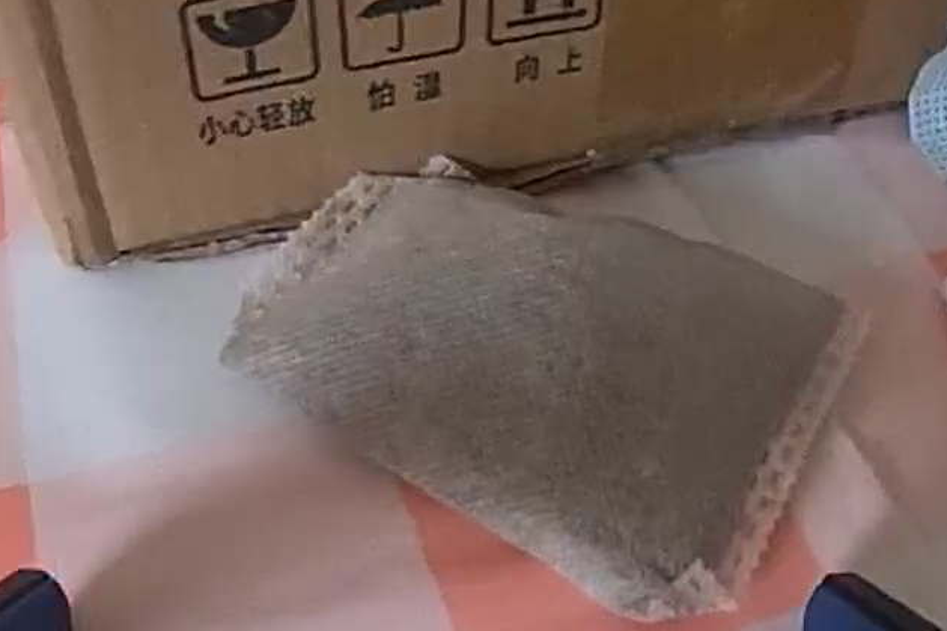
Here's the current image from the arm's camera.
In mm, what is the displacement from the camera's optical center to the grey sachet? Use the axes x right, y forward, z up.

15, 158, -10

